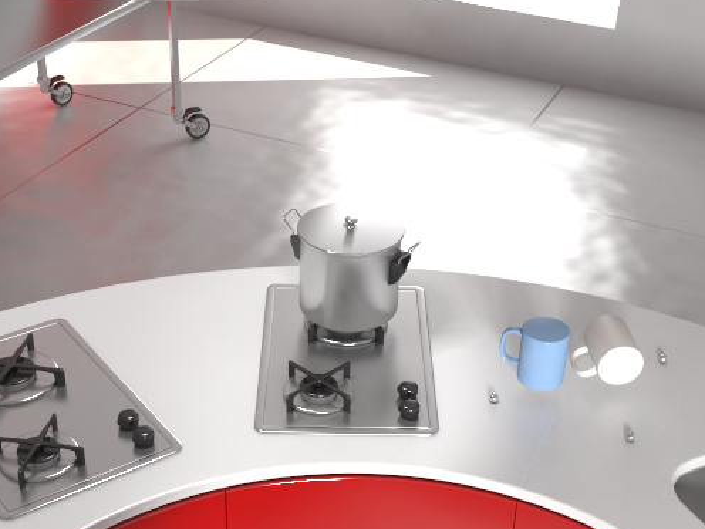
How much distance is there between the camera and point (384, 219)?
2.24 meters

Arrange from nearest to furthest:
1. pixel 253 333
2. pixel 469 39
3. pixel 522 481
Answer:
1. pixel 522 481
2. pixel 253 333
3. pixel 469 39

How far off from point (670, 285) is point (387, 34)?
224 cm

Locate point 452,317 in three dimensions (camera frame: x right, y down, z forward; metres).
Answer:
(0.19, 0.10, 2.35)

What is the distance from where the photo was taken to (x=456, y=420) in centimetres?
208

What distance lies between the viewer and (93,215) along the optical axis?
4460mm

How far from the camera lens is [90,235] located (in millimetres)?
4338

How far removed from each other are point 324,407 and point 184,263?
2.18 meters

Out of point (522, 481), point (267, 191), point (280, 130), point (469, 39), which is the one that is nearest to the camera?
point (522, 481)

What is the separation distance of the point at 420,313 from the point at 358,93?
10.6ft

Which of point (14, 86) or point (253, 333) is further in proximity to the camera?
point (14, 86)

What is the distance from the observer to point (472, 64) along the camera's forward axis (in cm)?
575

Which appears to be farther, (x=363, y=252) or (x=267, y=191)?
(x=267, y=191)

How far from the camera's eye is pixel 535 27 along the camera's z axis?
5540 millimetres

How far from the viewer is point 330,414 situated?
208 cm

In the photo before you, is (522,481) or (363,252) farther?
(363,252)

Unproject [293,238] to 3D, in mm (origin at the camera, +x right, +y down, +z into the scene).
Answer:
(-104, -47, 2253)

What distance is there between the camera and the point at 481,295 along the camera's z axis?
2.42 m

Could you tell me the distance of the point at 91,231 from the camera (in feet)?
14.3

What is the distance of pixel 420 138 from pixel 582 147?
656mm

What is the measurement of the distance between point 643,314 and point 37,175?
2.93 m

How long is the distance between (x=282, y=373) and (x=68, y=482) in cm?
42

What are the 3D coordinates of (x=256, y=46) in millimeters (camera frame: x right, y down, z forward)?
(-445, -1017, 5900)
